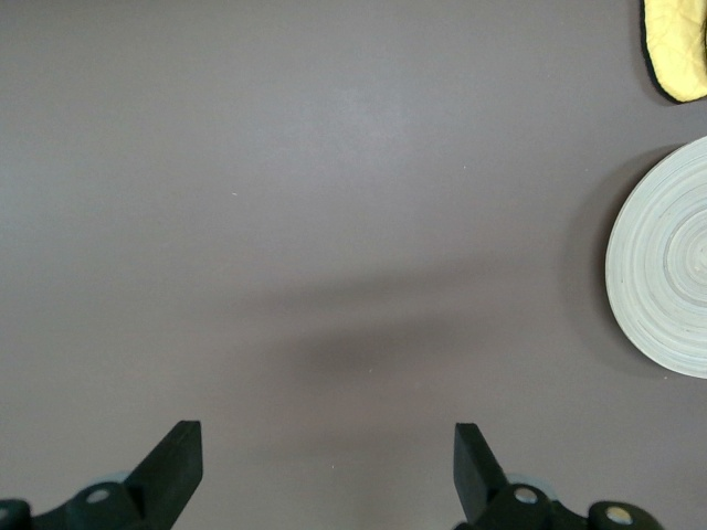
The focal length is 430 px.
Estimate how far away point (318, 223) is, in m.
0.527
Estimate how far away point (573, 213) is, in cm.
52.0
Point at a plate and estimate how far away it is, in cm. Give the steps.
Pixel: (656, 253)
Edge pixels: (656, 165), (656, 361)
Size in pixels = 361 - 165 = 196 px
True size: about 23.8 cm
Distance from the camera = focal length * true size / size in pixels = 430 * 23.8 / 196 = 52.2 cm
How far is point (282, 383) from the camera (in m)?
0.565
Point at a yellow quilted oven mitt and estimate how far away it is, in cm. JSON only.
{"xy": [674, 43], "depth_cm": 46.7}
